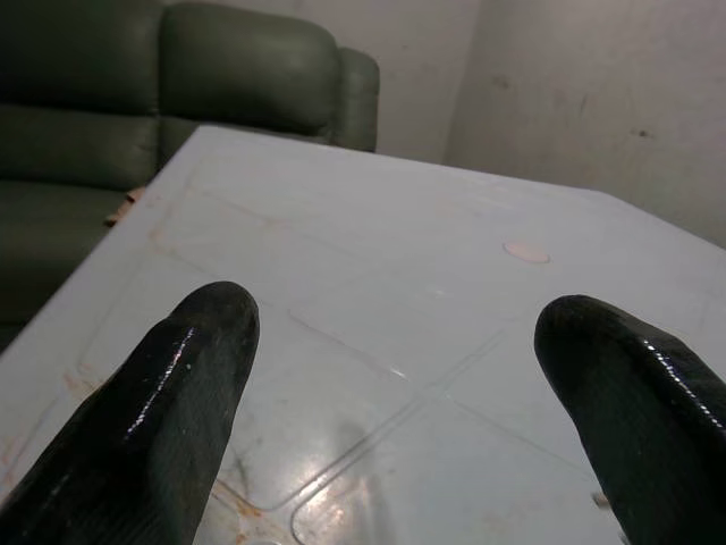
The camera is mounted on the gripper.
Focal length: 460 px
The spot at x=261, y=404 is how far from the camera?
22.6 centimetres
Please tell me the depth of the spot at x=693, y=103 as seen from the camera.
86.4 centimetres
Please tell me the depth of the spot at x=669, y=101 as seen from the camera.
90.2 centimetres
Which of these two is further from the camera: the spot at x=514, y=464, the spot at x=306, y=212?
the spot at x=306, y=212
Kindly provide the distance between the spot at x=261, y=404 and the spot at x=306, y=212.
28.6 centimetres
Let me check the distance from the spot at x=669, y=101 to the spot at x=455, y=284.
81.0 centimetres
